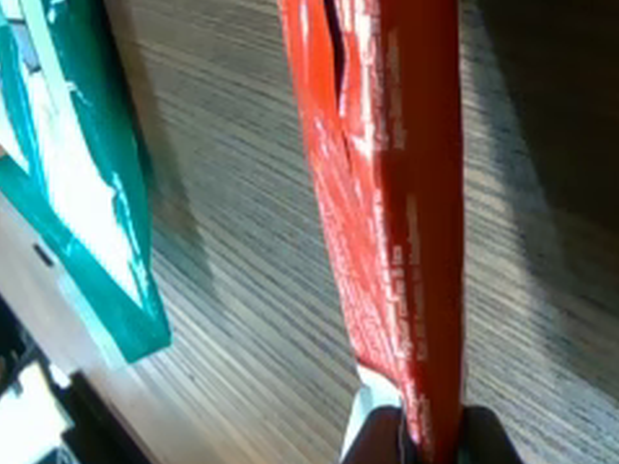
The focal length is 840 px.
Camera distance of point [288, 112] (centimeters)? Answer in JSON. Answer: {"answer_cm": 14.5}
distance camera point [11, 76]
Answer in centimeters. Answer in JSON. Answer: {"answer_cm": 25.9}
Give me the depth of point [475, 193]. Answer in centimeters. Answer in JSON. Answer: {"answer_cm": 10.9}
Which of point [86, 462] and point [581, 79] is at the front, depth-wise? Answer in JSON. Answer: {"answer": "point [581, 79]"}
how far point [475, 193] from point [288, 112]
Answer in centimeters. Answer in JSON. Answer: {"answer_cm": 4.6}
